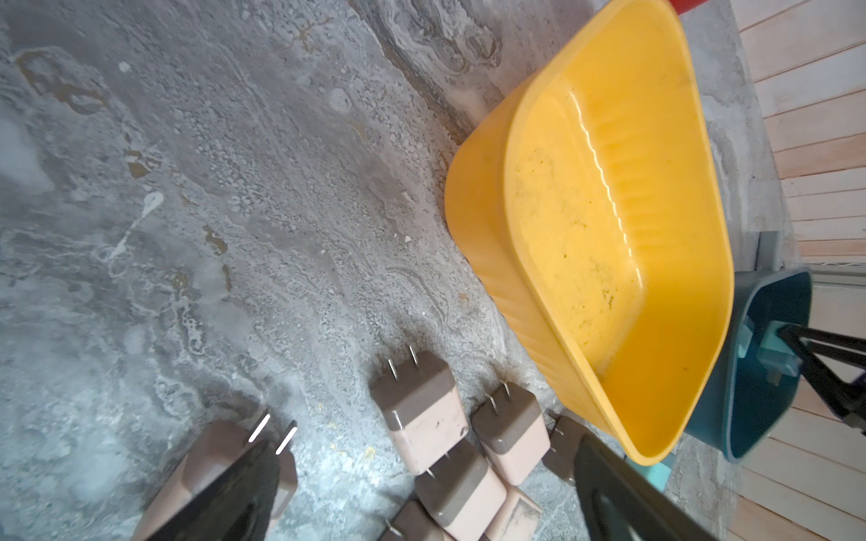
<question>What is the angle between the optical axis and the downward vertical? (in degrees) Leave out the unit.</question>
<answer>31</answer>
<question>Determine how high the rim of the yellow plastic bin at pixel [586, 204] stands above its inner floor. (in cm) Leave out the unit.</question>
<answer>6</answer>
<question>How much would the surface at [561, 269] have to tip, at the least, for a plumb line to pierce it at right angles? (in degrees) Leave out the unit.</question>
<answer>1</answer>
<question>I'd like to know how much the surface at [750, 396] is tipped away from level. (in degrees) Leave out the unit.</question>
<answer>80</answer>
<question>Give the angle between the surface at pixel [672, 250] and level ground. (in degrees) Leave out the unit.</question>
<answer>84</answer>
